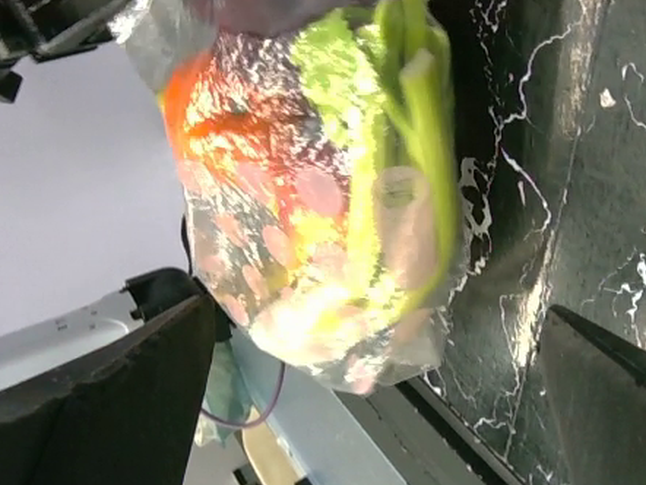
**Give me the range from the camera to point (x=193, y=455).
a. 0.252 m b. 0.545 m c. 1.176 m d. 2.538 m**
d

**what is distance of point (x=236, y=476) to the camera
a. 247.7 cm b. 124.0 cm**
a

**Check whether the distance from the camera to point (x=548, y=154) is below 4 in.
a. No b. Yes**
a

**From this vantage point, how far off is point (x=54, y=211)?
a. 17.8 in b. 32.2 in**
b

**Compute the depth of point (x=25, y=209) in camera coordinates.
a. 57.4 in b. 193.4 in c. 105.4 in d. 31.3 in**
d

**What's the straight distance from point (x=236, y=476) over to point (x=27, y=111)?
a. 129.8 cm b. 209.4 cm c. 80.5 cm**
b

